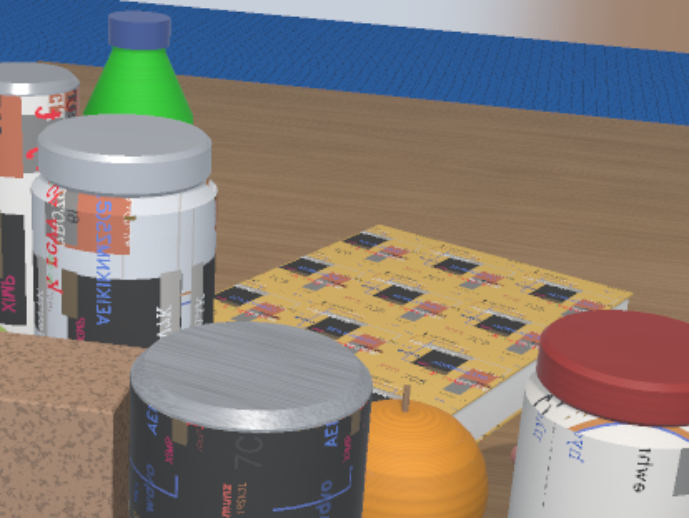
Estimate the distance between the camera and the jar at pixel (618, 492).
0.433m
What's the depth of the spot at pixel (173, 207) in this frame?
0.492m
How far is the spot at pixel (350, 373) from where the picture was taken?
0.419m
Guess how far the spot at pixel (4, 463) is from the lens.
0.424m
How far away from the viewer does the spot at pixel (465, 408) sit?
0.606m
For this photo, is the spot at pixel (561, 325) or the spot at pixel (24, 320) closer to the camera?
The spot at pixel (561, 325)
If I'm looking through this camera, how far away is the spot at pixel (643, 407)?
0.426m
